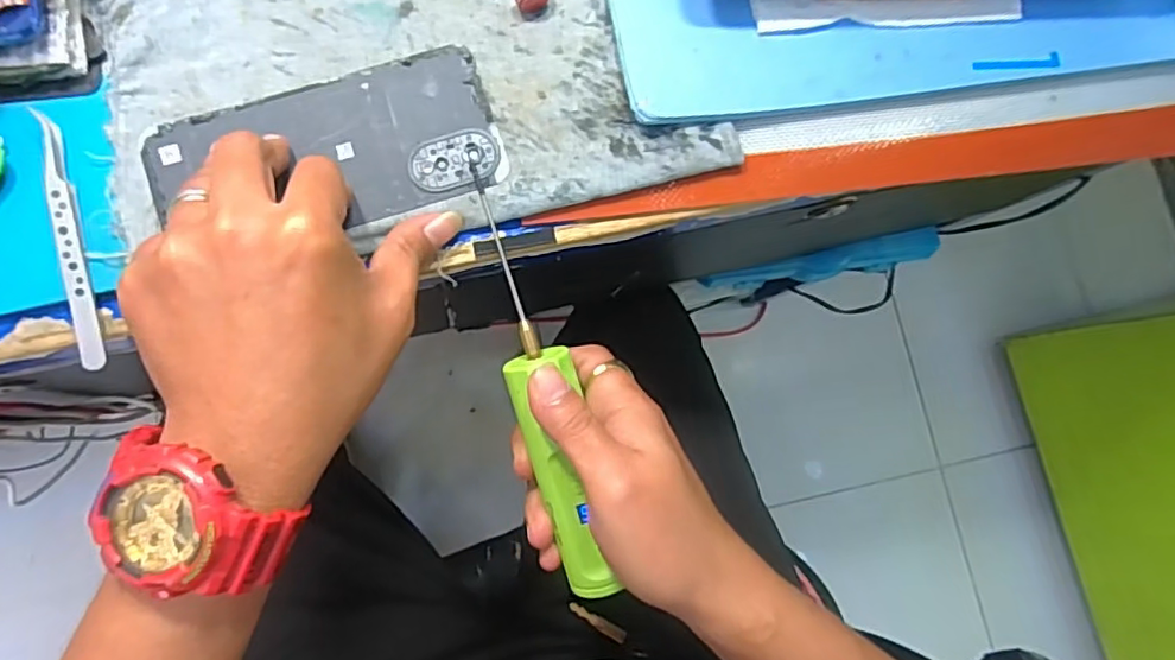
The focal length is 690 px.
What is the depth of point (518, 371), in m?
0.32
